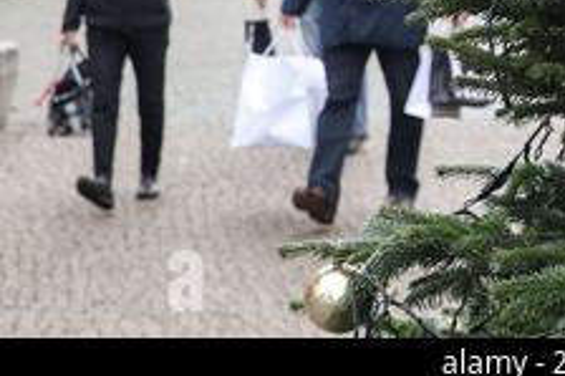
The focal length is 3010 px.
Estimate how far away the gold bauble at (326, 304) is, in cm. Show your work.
Endpoints: (330, 265), (330, 333)
Real size ≈ 11.1 cm
Size in pixels = 333 - 265 = 68 px
Depth = focal length · real size / size in pixels = 3010 · 11.1 / 68 = 491.3 cm
